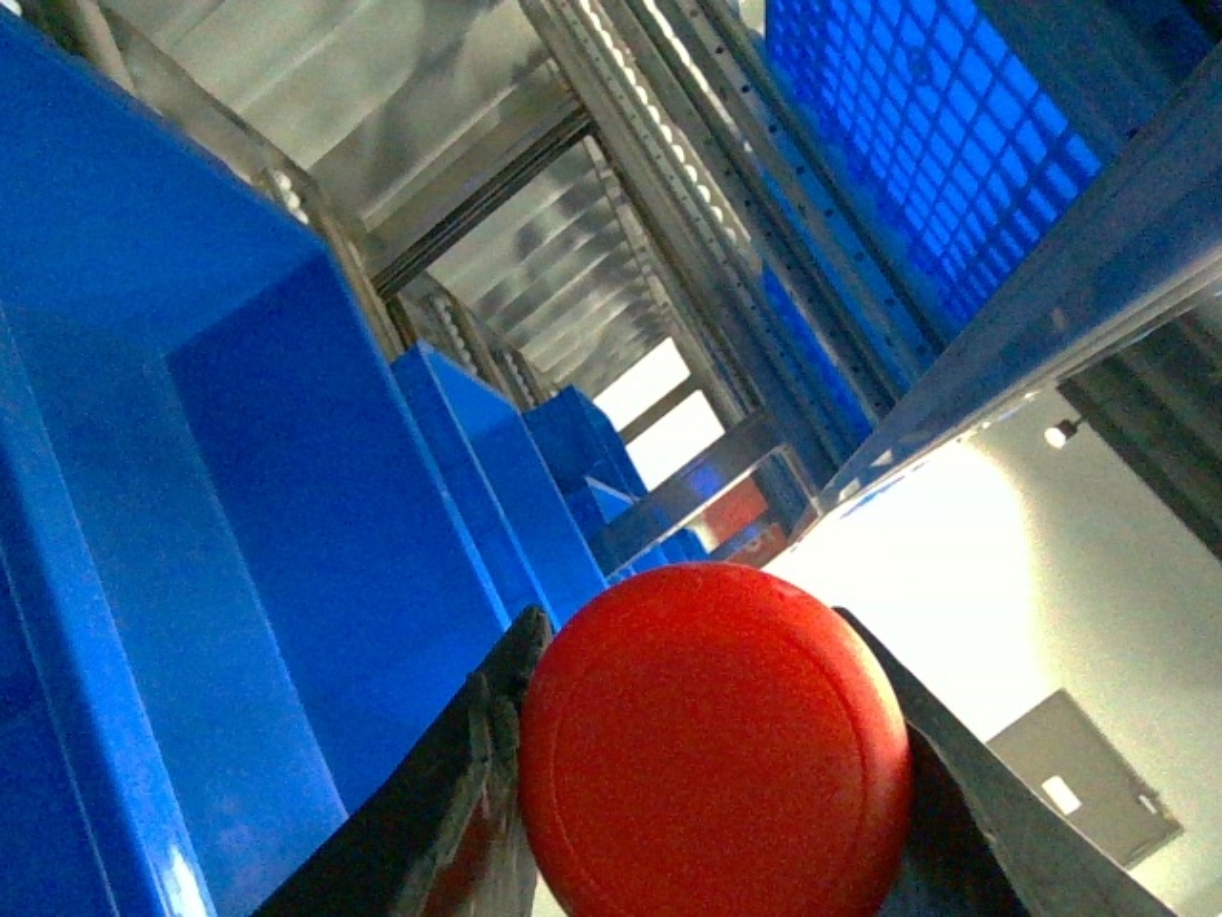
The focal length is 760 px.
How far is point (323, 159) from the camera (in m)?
1.029
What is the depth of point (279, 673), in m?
0.501
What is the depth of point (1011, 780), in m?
0.069
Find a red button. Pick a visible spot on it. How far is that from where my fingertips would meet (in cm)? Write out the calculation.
Where the fingertips would meet: at (677, 629), depth ≈ 10.2 cm
Red button: at (715, 740), depth ≈ 7.0 cm
Forward = object depth - fingertip depth = 7.0 - 10.2 = -3.2 cm
Right of the fingertips ≈ 0.1 cm
Down from the fingertips ≈ 0.4 cm
Distance = √(forward² + right² + down²) = √((-3.2)² + 0.1² + 0.4²) = 3.2 cm
